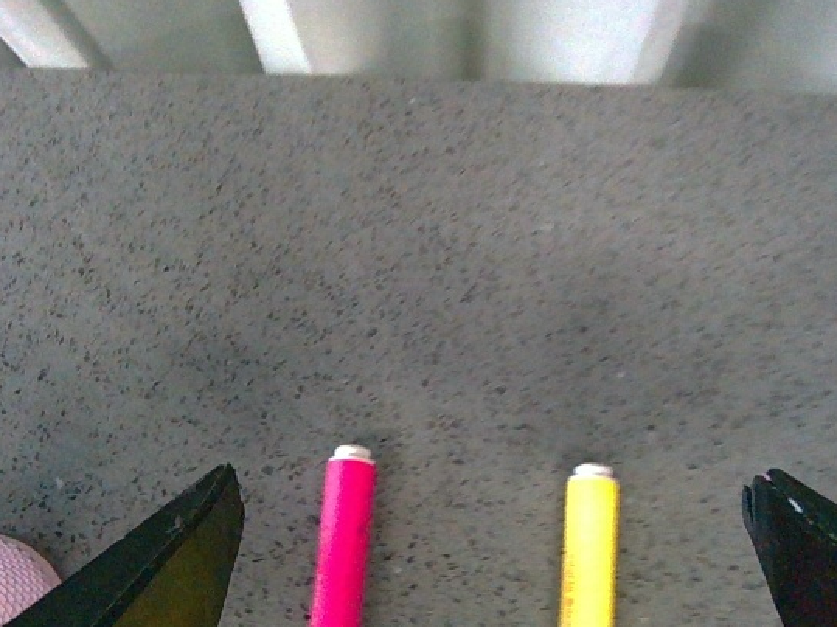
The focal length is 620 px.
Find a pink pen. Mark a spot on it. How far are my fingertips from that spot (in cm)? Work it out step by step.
Where the fingertips would meet: at (481, 486), depth ≈ 10.0 cm
Pink pen: at (350, 478), depth ≈ 20.1 cm
Forward = object depth − fingertip depth = 20.1 − 10.0 = 10.1 cm
Right of the fingertips ≈ -3.5 cm
Down from the fingertips ≈ 2.0 cm
Distance = √(forward² + right² + down²) = √(10.1² + (-3.5)² + 2.0²) = 10.9 cm
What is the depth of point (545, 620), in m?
0.194
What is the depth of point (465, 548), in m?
0.204
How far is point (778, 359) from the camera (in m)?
0.222
